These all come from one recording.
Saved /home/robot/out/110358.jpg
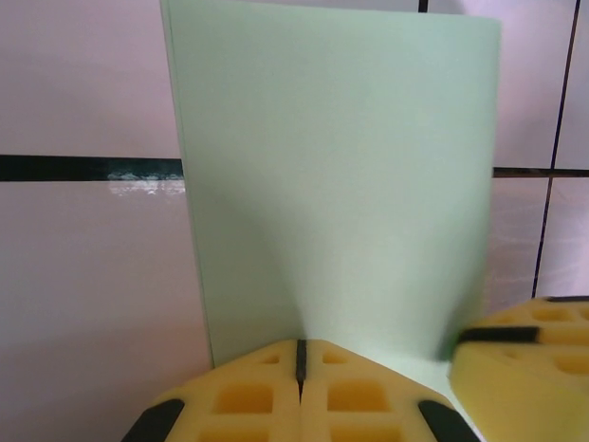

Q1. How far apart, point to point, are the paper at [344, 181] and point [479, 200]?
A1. roughly 67 mm

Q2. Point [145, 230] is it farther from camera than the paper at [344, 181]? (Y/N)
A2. N

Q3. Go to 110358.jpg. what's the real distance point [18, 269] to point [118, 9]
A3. Close to 45 mm.

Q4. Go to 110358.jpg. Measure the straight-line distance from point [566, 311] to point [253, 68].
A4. It's about 121 mm.

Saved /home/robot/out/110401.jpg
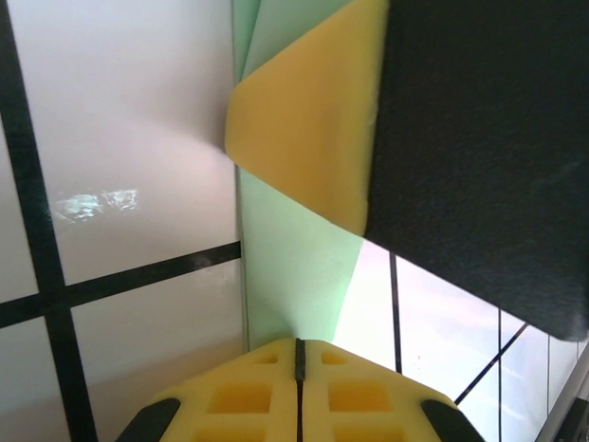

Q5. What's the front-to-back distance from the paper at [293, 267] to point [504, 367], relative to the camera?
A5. Estimated 122 mm.

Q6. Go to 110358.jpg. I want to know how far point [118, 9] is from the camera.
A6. Roughly 61 mm from the viewpoint.

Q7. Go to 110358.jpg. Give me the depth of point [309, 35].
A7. Roughly 83 mm from the viewpoint.

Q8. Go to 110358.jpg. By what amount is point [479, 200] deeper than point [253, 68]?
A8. Point [479, 200] is farther by 58 mm.

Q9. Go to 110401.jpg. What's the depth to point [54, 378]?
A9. That's 64 mm.

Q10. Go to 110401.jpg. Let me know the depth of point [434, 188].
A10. About 50 mm from the camera.

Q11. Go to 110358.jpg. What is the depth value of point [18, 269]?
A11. About 59 mm from the camera.

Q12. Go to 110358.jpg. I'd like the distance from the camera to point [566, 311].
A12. 119 mm or so.

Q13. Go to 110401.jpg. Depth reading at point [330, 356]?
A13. Point [330, 356] sits about 81 mm away.

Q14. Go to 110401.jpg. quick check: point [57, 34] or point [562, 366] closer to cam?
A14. The nearer one is point [57, 34].

